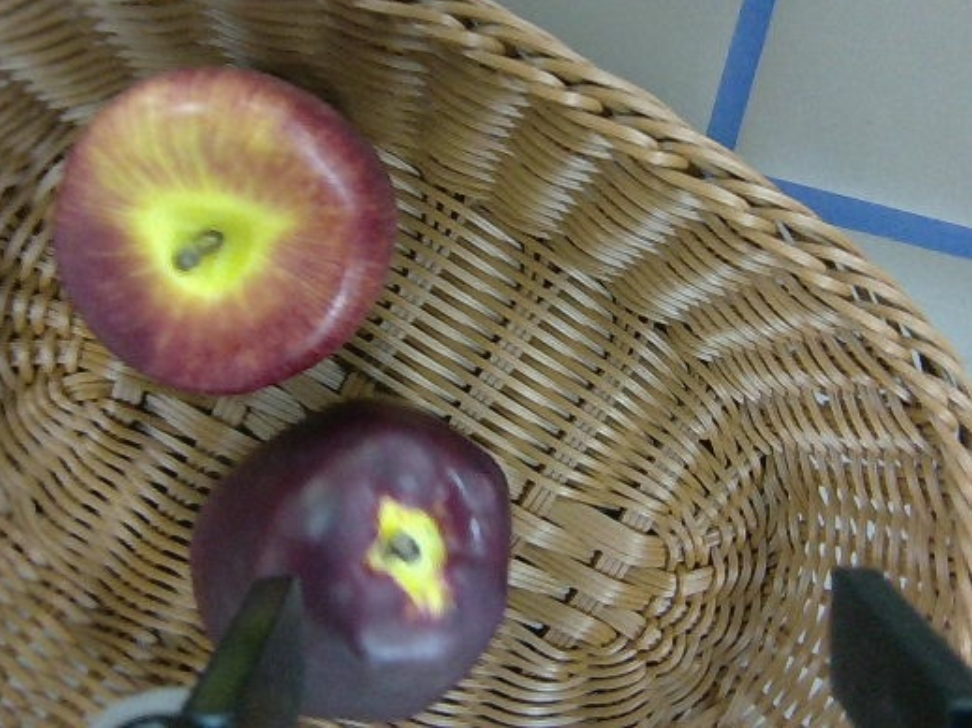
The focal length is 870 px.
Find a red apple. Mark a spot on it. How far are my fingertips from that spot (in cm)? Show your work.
Where the fingertips would meet: at (560, 592), depth ~ 16.0 cm
Red apple: at (223, 218), depth ~ 18.3 cm
Ahead = object depth - fingertip depth = 18.3 - 16.0 = 2.3 cm
Right of the fingertips ~ -6.9 cm
Down from the fingertips ~ -7.0 cm
Straight-line distance = sqrt(ahead**2 + right**2 + down**2) = sqrt(2.3**2 + (-6.9)**2 + (-7.0)**2) = 10.1 cm
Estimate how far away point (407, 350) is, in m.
0.258
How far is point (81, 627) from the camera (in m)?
0.255
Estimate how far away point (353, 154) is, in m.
0.187
